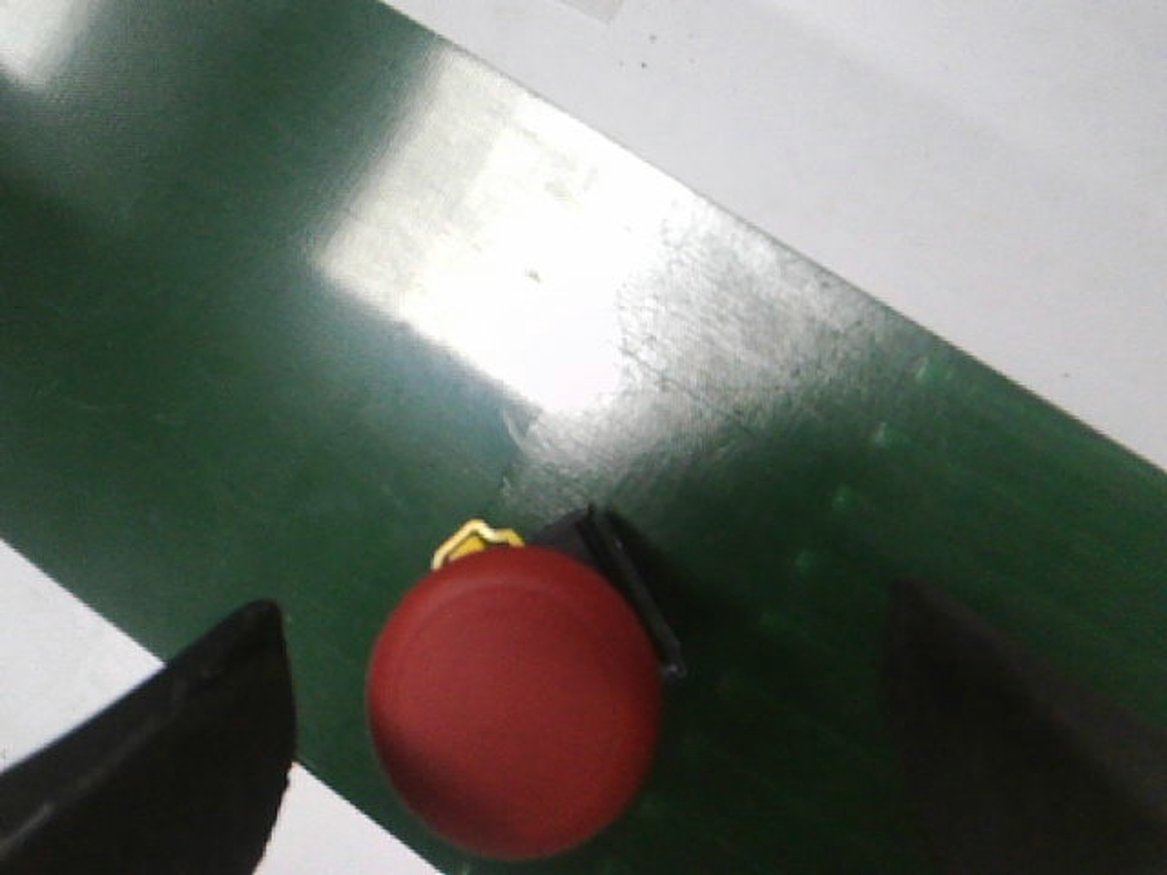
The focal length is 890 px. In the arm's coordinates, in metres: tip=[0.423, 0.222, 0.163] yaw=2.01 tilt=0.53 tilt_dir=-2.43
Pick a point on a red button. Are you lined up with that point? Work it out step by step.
Red button: pixel (516, 679)
Spot straight below the gripper: (595, 660)
Offset right in the picture ~ -0.007 m
Offset up in the picture ~ 0.000 m
Picture right, in the arm's axes = (cos(yaw), sin(yaw)) = (cos(2.01), sin(2.01)) = (-0.425, 0.905)
Picture up, in the arm's axes = (-sin(yaw), cos(yaw)) = (-0.905, -0.425)
Move = offset right * picture right + offset up * picture up = -0.007 * (-0.425, 0.905) + 0.000 * (-0.905, -0.425) = (0.003, -0.006) m
Goal = tip + move = (0.423, 0.222) + (0.003, -0.006) = (0.426, 0.216) m
Distance to move = sqrt(0.003**2 + (-0.006)**2) = 0.007 m
Lined up (within 0.02 m)? 0.007 < 0.02, so yes
